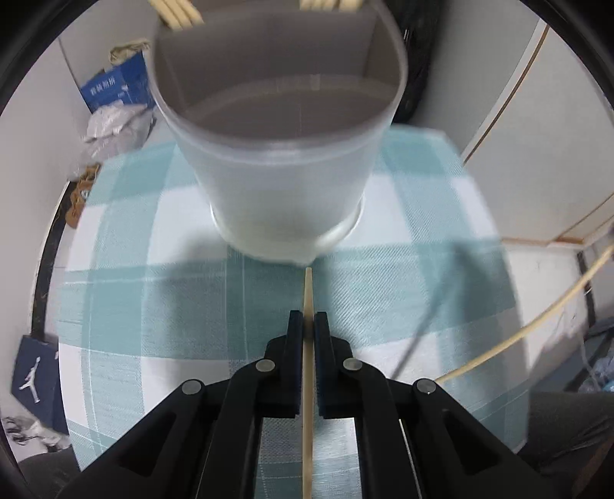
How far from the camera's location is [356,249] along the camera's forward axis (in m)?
0.174

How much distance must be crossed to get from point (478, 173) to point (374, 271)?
0.332m

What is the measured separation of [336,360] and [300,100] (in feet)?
0.343

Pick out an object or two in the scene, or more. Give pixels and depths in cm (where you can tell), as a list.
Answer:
- table (115, 250): 15.9 cm
- checked bench (127, 307): 14.2 cm
- wooden chopstick (307, 384)
- grey utensil holder (280, 184): 10.5 cm

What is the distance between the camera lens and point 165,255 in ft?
0.530

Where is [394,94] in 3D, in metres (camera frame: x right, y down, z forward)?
(0.041, -0.077, 0.083)

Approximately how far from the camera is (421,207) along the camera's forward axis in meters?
0.194

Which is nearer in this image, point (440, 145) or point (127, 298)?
point (127, 298)

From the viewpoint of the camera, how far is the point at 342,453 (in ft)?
0.381

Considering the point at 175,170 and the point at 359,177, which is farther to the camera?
the point at 175,170

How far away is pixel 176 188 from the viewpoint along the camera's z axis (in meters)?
0.187

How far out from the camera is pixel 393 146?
225 mm

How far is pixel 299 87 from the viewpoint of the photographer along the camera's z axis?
3.27 inches

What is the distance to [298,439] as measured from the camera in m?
0.120

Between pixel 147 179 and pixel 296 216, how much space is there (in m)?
0.176

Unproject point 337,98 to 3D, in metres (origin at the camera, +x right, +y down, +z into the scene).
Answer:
(0.014, -0.071, 0.084)

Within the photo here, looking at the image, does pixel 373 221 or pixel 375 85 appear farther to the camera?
pixel 373 221

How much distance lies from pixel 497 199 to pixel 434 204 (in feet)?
1.169
